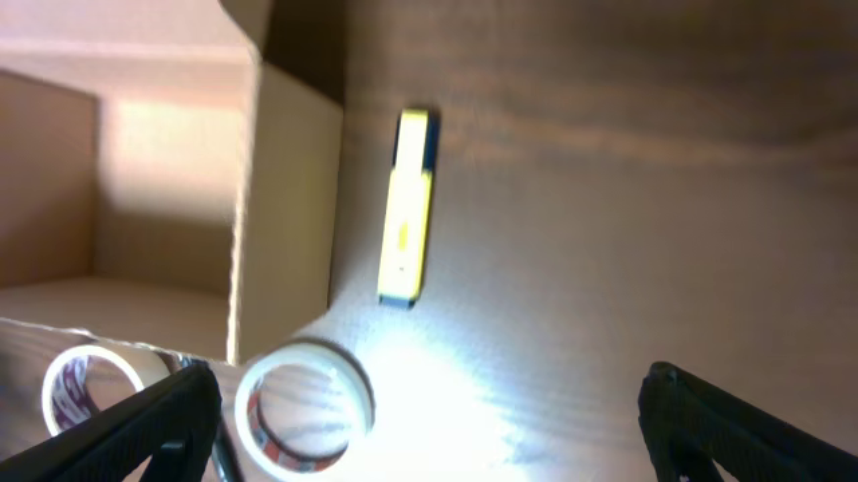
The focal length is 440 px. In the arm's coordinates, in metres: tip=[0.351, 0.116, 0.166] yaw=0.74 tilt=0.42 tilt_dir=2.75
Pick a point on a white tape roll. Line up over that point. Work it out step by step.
White tape roll: at (275, 459)
Spot straight below the gripper: (480, 283)
Gap right in the picture ≈ -0.141 m
Gap up in the picture ≈ -0.131 m
Picture right, in the arm's axes = (cos(yaw), sin(yaw)) = (cos(0.74), sin(0.74)) = (0.738, 0.674)
Picture up, in the arm's axes = (-sin(yaw), cos(yaw)) = (-0.674, 0.738)
Move = gap right × picture right + gap up × picture up = -0.141 × (0.738, 0.674) + (-0.131) × (-0.674, 0.738) = (-0.016, -0.192) m
Goal = tip + move = (0.351, 0.116) + (-0.016, -0.192) = (0.335, -0.076) m
Distance to move = √((-0.016)² + (-0.192)²) = 0.193 m
Lined up before moving (within 0.02 m)? 0.193 ≥ 0.02, so no
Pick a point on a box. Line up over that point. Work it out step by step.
Box: at (170, 141)
Spot straight below the gripper: (480, 283)
Gap right in the picture ≈ -0.211 m
Gap up in the picture ≈ 0.092 m
Picture right, in the arm's axes = (cos(yaw), sin(yaw)) = (cos(0.74), sin(0.74)) = (0.738, 0.674)
Picture up, in the arm's axes = (-sin(yaw), cos(yaw)) = (-0.674, 0.738)
Move = gap right × picture right + gap up × picture up = -0.211 × (0.738, 0.674) + 0.092 × (-0.674, 0.738) = (-0.218, -0.074) m
Goal = tip + move = (0.351, 0.116) + (-0.218, -0.074) = (0.133, 0.042) m
Distance to move = √((-0.218)² + (-0.074)²) = 0.230 m
Lined up before moving (within 0.02 m)? 0.230 ≥ 0.02, so no
